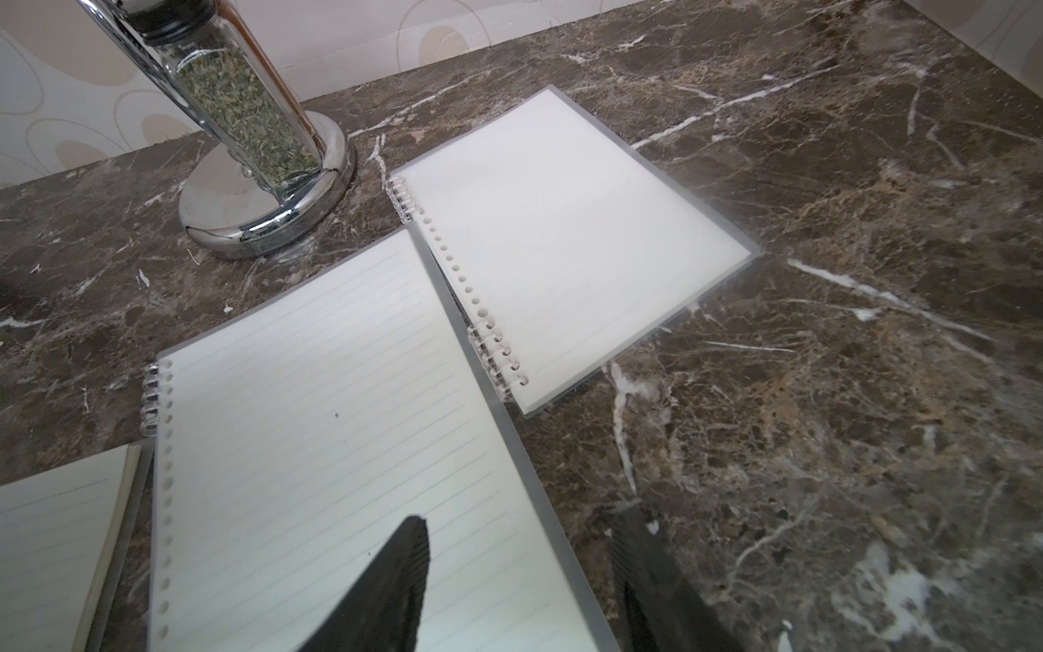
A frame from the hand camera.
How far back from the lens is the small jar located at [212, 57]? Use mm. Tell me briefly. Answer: From the viewpoint of this photo, the small jar located at [212, 57] is 207mm away.
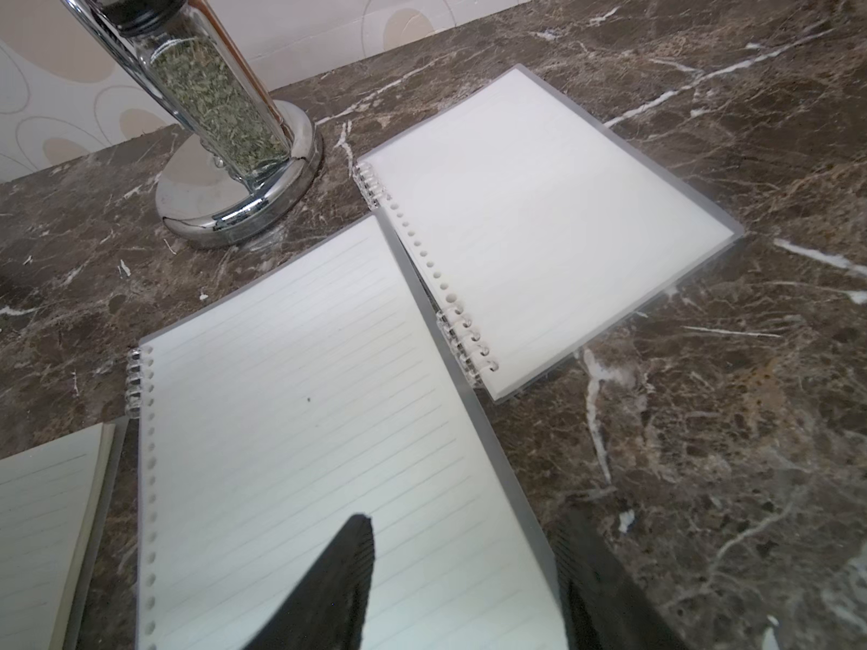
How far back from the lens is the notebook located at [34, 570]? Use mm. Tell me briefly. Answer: From the viewpoint of this photo, the notebook located at [34, 570] is 199mm away.
